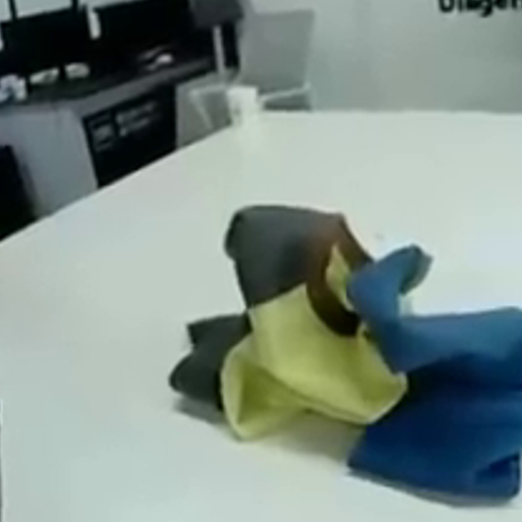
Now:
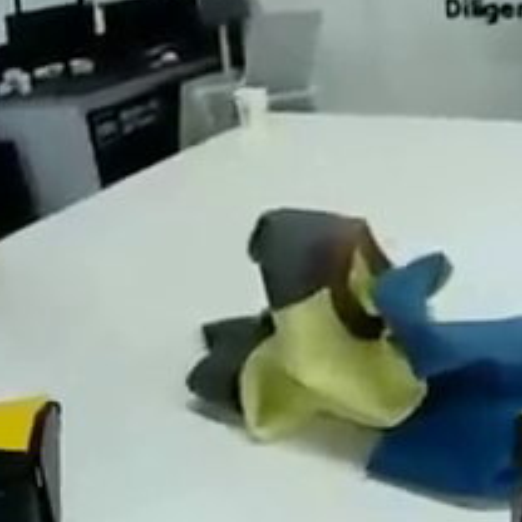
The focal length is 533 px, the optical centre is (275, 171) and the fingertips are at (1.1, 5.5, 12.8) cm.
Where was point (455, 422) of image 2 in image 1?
[436, 418]
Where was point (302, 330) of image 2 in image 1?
[277, 327]
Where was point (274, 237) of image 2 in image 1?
[249, 234]
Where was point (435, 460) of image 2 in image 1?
[416, 456]
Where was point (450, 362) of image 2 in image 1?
[428, 357]
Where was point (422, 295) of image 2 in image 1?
[395, 290]
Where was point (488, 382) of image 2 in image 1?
[468, 377]
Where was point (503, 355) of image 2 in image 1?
[484, 349]
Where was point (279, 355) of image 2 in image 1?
[256, 352]
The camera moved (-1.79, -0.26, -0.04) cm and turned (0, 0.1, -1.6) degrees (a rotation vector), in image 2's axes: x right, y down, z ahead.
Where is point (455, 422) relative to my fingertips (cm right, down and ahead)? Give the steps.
Match in image 1: (436, 418)
Lens distortion: too large to triangulate
Depth: about 28.1 cm
Right of the camera: about 10.7 cm
Down from the camera: about 15.1 cm
From the fingertips = (right, down, depth) - fingertips = (10.7, 15.1, 28.1) - (1.1, 5.5, 12.8) = (9.6, 9.6, 15.3) cm
If I closed now, would that point be between the fingertips? no
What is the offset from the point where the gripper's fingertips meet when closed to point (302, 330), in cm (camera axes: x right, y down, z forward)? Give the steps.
Match in image 1: (277, 327)
Lens distortion: small
With the camera's turn undone = (277, 327) rotated by (0, -0.1, 1.6) degrees = (272, 327)
Shift in x = 272 - 302 = -30 px
Pixels from centre = 272 - 275 = -3 px
Depth = (focal length * move right - pixels from centre * move ahead) / shift = (533 * (-1.79) - (-3) * (-0.04)) / (-30) = (-954.07 - 0.12) / (-30) = -954.19 / (-30) = 31.8 cm
Right of the camera: about 1.6 cm
Down from the camera: about 9.8 cm
From the fingertips = (right, down, depth) - fingertips = (1.6, 9.8, 31.8) - (1.1, 5.5, 12.8) = (0.5, 4.3, 19.0) cm
If I closed now, would that point be between the fingertips? no
